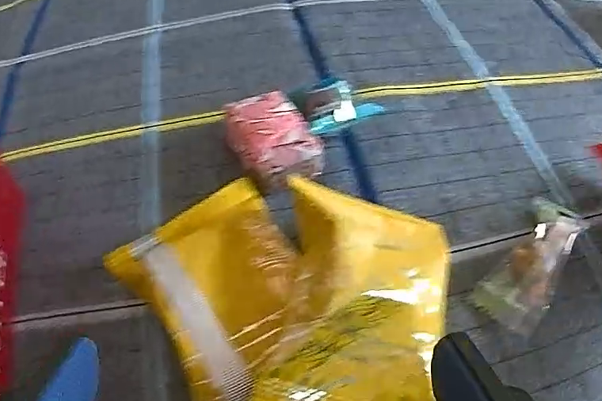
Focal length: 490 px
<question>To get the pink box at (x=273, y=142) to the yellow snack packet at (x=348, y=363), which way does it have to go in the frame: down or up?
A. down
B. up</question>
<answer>A.</answer>
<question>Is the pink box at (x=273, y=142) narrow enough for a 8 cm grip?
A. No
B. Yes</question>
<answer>B.</answer>
